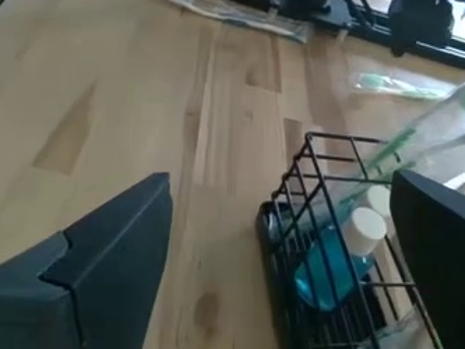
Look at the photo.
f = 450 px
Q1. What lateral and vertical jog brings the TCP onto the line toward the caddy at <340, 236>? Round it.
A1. 4 cm right; 11 cm down

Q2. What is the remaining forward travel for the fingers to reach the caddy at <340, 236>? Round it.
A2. ~13 cm

